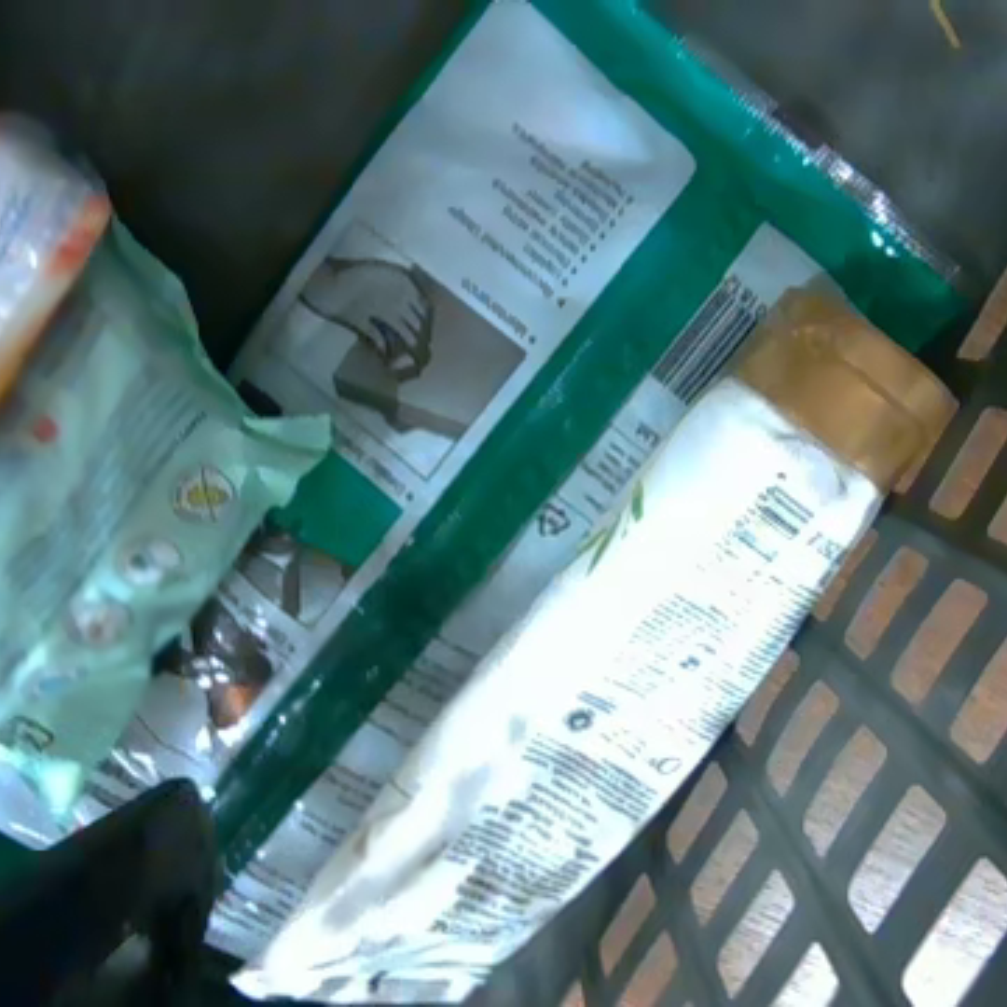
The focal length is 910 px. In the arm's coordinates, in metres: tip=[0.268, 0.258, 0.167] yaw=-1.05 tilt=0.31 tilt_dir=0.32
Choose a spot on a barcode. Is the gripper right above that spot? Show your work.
Barcode: pixel (728, 317)
Going straight down, the gripper lands at: (586, 553)
Offset right in the picture ≈ 0.035 m
Offset up in the picture ≈ 0.059 m
Picture right, in the arm's axes = (cos(yaw), sin(yaw)) = (cos(-1.05), sin(-1.05)) = (0.498, -0.867)
Picture up, in the arm's axes = (-sin(yaw), cos(yaw)) = (0.867, 0.498)
Move = offset right × picture right + offset up × picture up = 0.035 × (0.498, -0.867) + 0.059 × (0.867, 0.498) = (0.069, -0.001) m
New position = tip + move = (0.268, 0.258) + (0.069, -0.001) = (0.337, 0.257) m
Distance to move = √(0.069² + (-0.001)²) = 0.069 m
Lined up (within 0.02 m)? 0.069 ≥ 0.02, so no
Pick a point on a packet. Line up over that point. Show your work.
Packet: pixel (34, 577)
Going straight down, the gripper lands at: (586, 553)
Offset right in the picture ≈ -0.122 m
Offset up in the picture ≈ 0.000 m
Picture right, in the arm's axes = (cos(yaw), sin(yaw)) = (cos(-1.05), sin(-1.05)) = (0.498, -0.867)
Picture up, in the arm's axes = (-sin(yaw), cos(yaw)) = (0.867, 0.498)
Move = offset right × picture right + offset up × picture up = -0.122 × (0.498, -0.867) + 0.000 × (0.867, 0.498) = (-0.061, 0.106) m
New position = tip + move = (0.268, 0.258) + (-0.061, 0.106) = (0.207, 0.364) m
Distance to move = √((-0.061)² + 0.106²) = 0.122 m
Lined up to begin with (within 0.02 m)? 0.122 ≥ 0.02, so no
